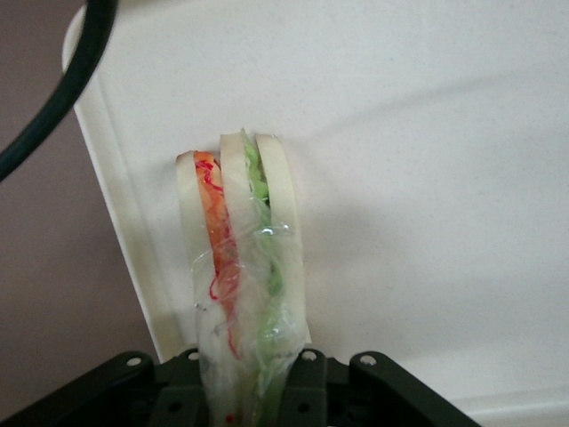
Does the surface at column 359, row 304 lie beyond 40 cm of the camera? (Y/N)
N
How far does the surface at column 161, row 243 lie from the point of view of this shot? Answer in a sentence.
I'd say 19.2 cm.
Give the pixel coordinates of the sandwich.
column 239, row 268
